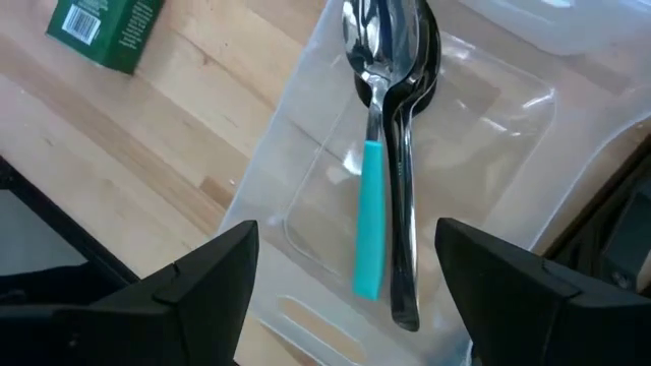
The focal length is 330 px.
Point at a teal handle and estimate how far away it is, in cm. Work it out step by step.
Position in the image: (369, 249)
Edge pixels: (358, 219), (384, 221)
Span in pixels = √((384 − 358)² + (221 − 219)²) = 26 px
Actual span ≈ 1.6 cm
Depth = focal length × actual span ÷ span in pixels = 330 × 1.6 ÷ 26 = 20.3 cm
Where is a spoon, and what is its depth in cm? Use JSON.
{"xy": [380, 20], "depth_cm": 15.5}
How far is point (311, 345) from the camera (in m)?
0.247
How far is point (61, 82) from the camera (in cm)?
28.1
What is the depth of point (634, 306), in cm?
5.8
